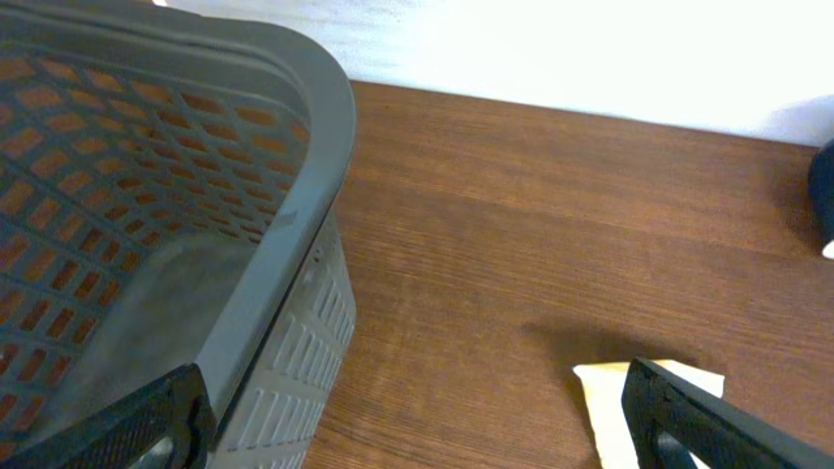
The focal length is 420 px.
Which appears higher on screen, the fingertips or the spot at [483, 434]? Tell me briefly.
The fingertips are higher in the image.
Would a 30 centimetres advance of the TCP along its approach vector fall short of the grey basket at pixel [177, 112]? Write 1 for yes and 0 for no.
0
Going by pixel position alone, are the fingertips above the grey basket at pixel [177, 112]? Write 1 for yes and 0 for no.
0.
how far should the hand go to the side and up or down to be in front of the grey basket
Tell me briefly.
About 15 centimetres left and 3 centimetres up.
